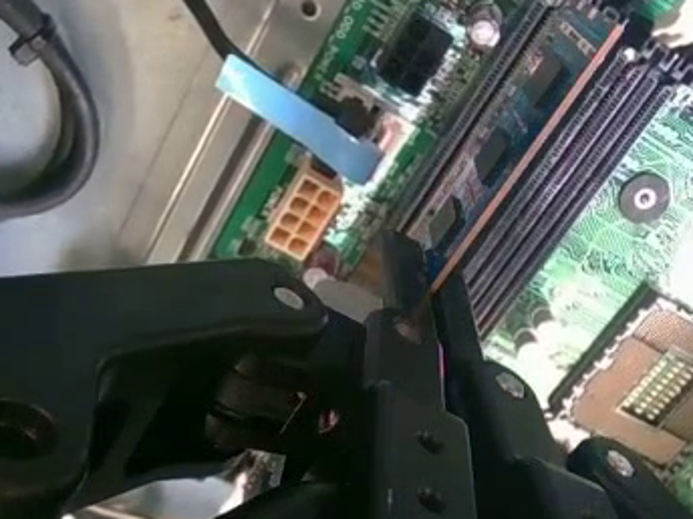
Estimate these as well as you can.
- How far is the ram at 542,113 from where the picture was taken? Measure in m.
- 0.167 m
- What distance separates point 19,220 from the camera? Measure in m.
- 0.202 m
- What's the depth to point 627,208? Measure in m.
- 0.182 m
